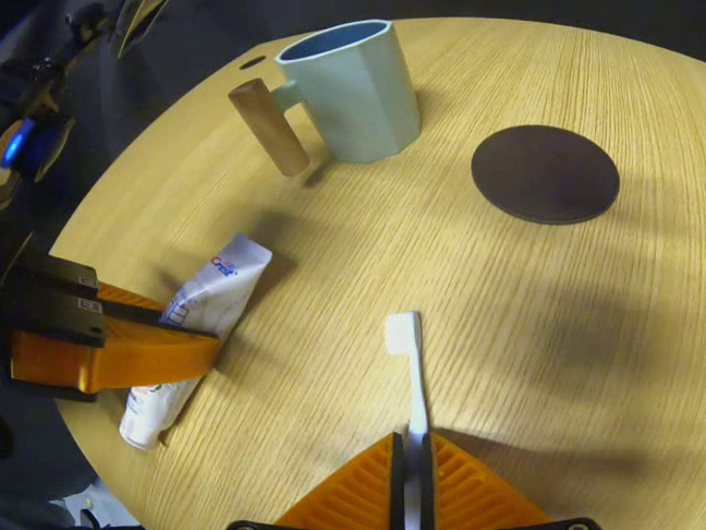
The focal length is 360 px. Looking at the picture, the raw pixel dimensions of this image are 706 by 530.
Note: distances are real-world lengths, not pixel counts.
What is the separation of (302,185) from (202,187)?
0.116m

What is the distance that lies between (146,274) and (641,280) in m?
0.332

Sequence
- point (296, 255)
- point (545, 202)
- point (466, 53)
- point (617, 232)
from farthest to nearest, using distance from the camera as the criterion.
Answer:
point (466, 53)
point (296, 255)
point (545, 202)
point (617, 232)

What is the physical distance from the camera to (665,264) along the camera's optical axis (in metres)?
0.122

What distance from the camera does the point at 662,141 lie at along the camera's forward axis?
6.19 inches

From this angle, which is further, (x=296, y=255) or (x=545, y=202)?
(x=296, y=255)

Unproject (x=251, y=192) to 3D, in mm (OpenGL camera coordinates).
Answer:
(-78, 62, -252)

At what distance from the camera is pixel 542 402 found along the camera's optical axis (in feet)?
0.383

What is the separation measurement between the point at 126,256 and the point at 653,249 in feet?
1.295

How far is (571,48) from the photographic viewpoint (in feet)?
0.830

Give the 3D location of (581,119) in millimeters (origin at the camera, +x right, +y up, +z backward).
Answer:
(155, 124, -190)

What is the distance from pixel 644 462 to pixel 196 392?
0.233m

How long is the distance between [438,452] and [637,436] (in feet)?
0.289

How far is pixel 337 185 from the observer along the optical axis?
22.2cm

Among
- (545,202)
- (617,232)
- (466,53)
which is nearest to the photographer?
(617,232)

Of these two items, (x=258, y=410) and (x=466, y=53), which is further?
(x=466, y=53)

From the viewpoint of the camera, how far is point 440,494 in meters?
0.083

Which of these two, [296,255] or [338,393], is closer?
[338,393]

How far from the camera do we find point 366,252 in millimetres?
186

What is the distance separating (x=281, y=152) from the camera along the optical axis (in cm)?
19.3

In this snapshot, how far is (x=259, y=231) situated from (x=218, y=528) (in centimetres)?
21.0

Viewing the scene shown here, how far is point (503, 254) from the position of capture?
158 millimetres

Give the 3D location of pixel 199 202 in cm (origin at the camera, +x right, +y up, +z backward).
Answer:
(-13.2, 6.2, -27.4)
